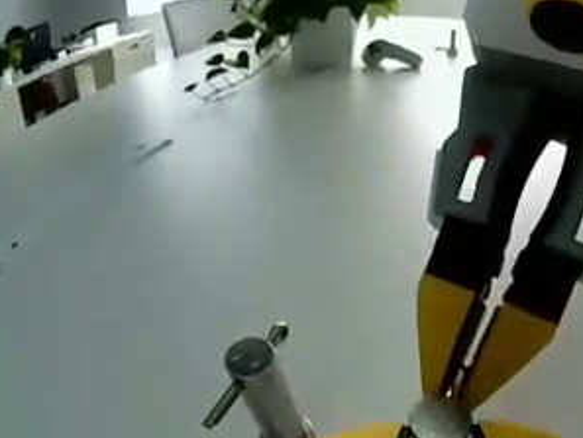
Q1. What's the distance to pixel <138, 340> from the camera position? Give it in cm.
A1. 24.9 centimeters.

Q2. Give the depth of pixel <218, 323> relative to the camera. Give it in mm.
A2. 254 millimeters.

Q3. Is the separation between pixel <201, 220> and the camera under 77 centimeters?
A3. Yes.

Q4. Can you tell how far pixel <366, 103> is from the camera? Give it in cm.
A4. 58.8 centimeters.

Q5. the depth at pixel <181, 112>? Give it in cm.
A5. 65.7 centimeters.

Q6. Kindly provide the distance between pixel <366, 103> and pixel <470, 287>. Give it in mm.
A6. 500 millimeters.

